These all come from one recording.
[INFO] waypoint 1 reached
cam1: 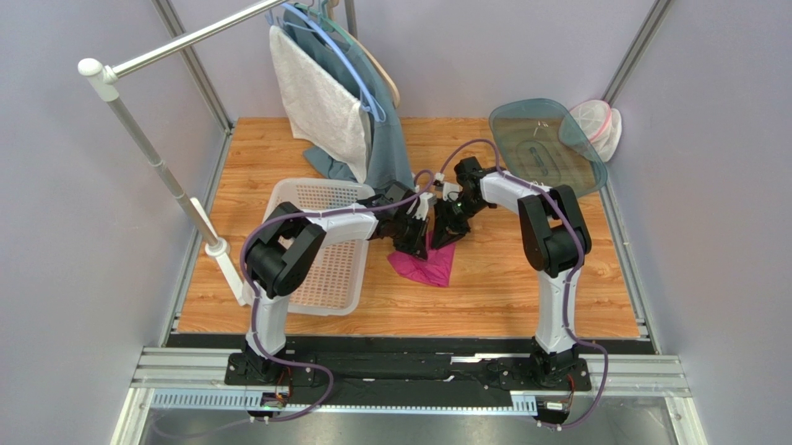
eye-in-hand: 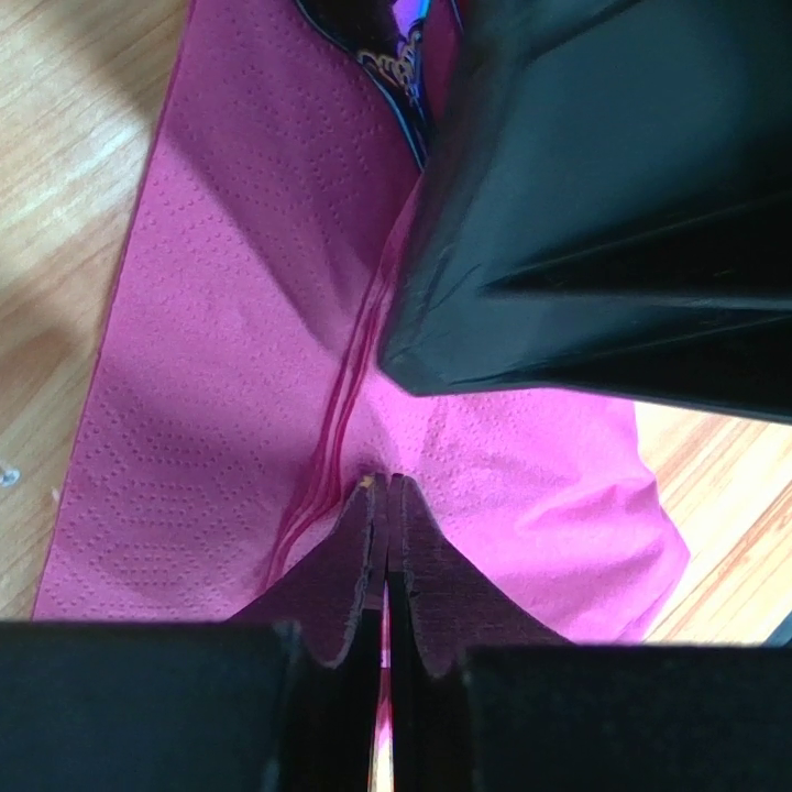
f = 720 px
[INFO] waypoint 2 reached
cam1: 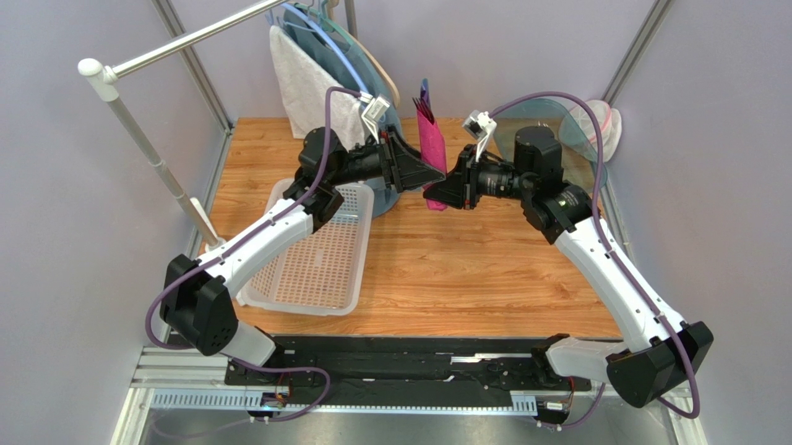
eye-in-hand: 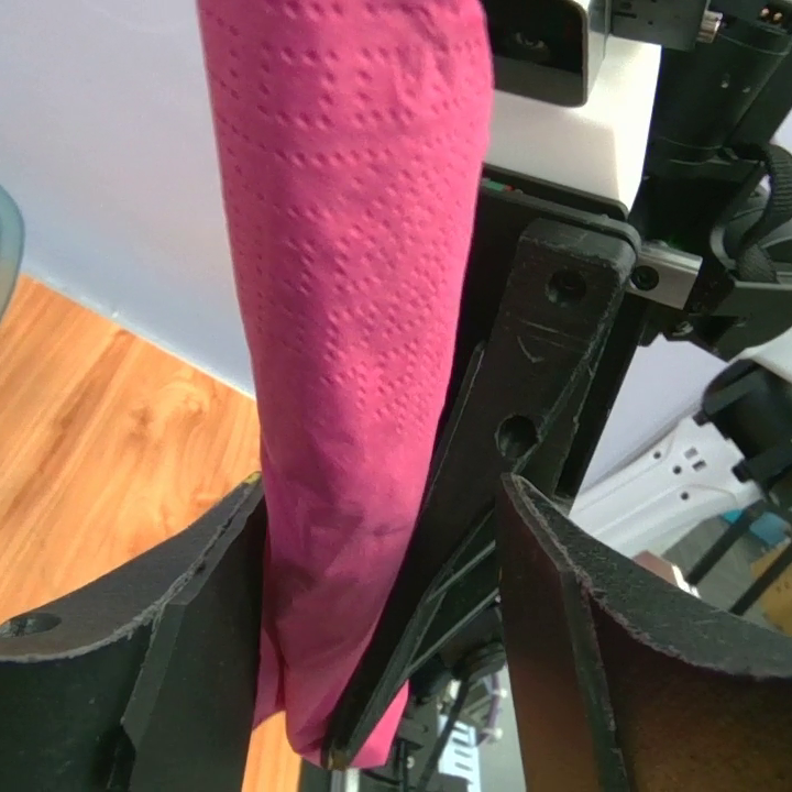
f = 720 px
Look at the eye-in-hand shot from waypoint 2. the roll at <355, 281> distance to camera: 9 cm.
